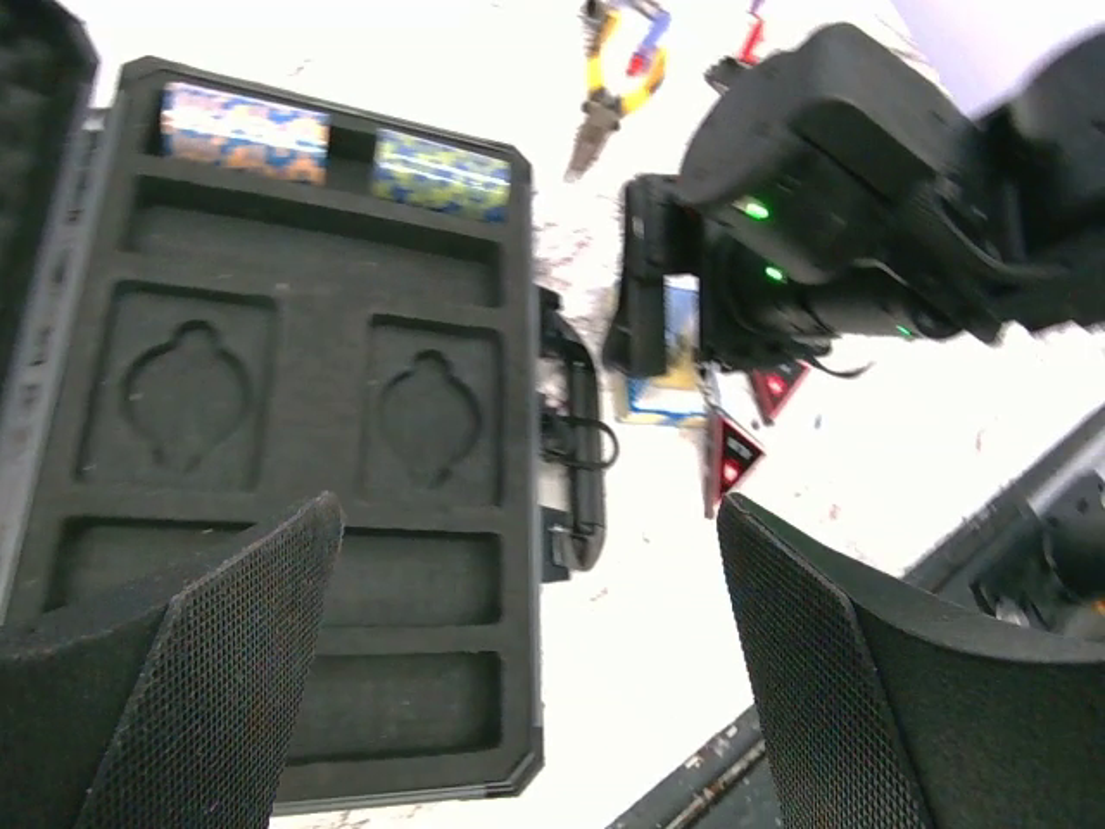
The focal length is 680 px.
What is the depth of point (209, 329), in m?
0.31
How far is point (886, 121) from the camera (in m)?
0.20
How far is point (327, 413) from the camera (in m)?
0.30
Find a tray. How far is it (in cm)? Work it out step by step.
Pixel: (285, 341)
Opposite edges: (48, 438), (533, 431)
Apparent size = √((533 - 48)² + (438 - 431)²) = 485 px
Actual size ≈ 20.0 cm
Depth = focal length · actual size / apparent size = 680 · 20.0 / 485 = 28.0 cm
